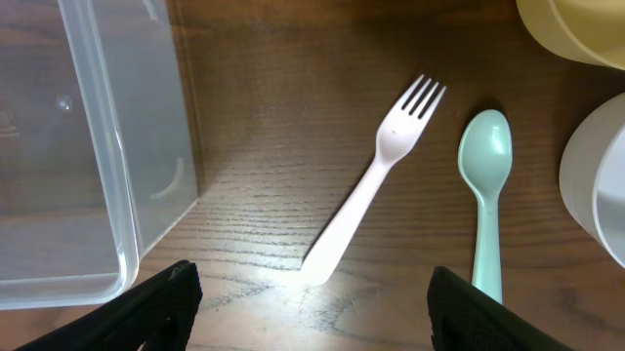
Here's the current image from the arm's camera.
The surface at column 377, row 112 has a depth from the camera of 0.207 metres.
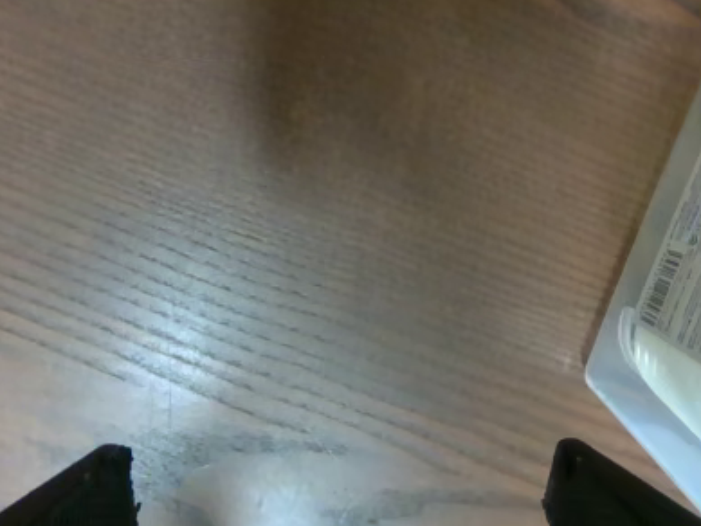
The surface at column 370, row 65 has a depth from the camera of 0.206 metres.
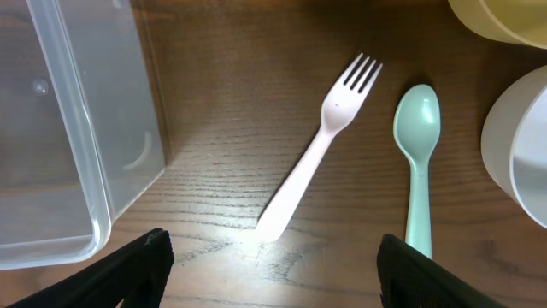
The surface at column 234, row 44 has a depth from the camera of 0.200 metres.
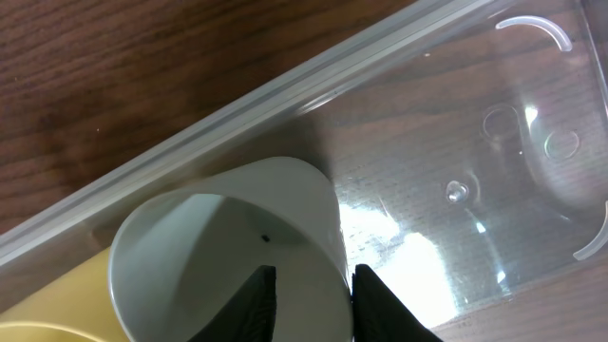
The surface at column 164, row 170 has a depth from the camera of 0.172 metres.
